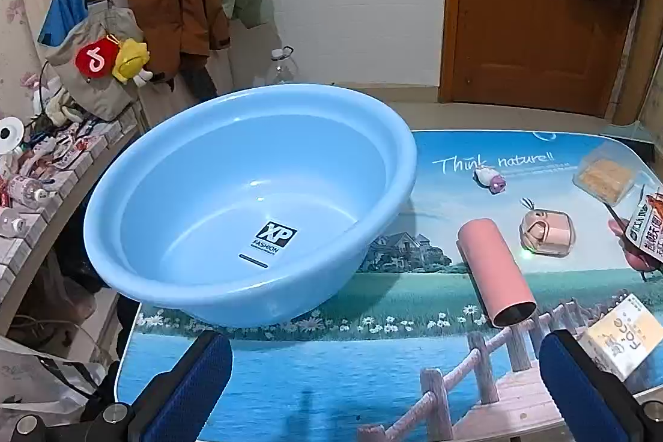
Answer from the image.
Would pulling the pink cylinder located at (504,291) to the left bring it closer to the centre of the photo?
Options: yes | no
yes
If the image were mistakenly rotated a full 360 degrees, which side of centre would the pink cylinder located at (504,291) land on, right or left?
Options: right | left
right
